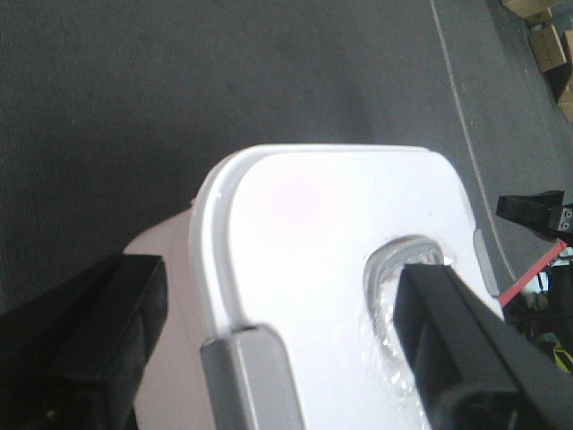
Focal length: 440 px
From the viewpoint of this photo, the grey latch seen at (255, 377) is 18.4 centimetres away.
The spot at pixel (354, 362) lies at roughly 23.5 centimetres from the camera.
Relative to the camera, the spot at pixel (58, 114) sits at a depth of 32.6 centimetres.
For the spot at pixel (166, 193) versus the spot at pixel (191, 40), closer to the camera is the spot at pixel (166, 193).
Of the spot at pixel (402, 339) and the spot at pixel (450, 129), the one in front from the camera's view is the spot at pixel (402, 339).
